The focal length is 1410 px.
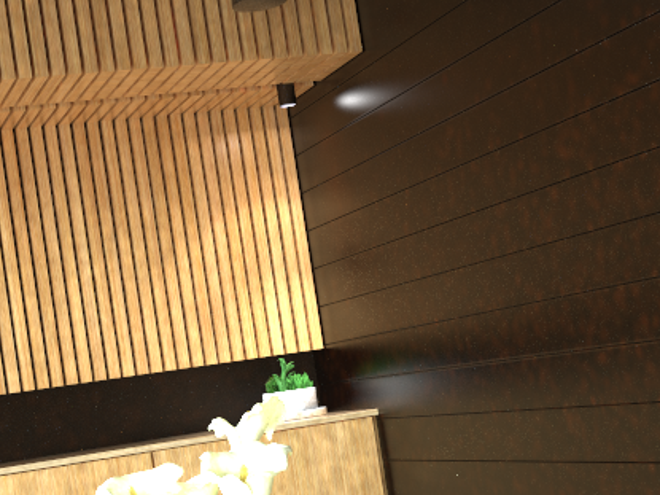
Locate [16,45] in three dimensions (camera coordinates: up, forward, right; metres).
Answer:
(0.94, 6.53, -1.46)

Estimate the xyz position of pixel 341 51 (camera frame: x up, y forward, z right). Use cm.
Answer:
(97, 712, 5)

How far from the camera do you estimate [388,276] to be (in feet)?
23.6

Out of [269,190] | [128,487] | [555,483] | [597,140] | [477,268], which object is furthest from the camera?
[269,190]

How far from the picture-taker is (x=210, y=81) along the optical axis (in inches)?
286

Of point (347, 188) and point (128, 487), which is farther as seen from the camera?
point (347, 188)

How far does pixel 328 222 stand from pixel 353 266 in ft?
1.27

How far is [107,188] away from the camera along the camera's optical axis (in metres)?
7.76

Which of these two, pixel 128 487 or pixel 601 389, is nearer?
pixel 128 487

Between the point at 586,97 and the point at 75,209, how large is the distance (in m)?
3.28

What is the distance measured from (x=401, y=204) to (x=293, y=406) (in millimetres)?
1407

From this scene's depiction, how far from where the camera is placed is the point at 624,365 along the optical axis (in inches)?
211

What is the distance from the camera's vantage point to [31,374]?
293 inches

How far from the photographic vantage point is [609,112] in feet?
17.3

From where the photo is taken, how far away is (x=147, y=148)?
25.9ft

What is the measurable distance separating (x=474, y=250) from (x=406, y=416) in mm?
1216

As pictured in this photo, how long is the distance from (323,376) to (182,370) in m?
0.83

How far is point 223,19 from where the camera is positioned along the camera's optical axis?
693 cm

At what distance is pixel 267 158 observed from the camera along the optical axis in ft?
26.9

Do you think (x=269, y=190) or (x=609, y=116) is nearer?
(x=609, y=116)

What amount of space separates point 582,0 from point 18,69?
8.65ft

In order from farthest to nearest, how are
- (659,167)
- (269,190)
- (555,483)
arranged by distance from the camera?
(269,190) > (555,483) > (659,167)

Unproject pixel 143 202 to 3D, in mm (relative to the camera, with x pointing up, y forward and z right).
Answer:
(249, 7823, -1036)
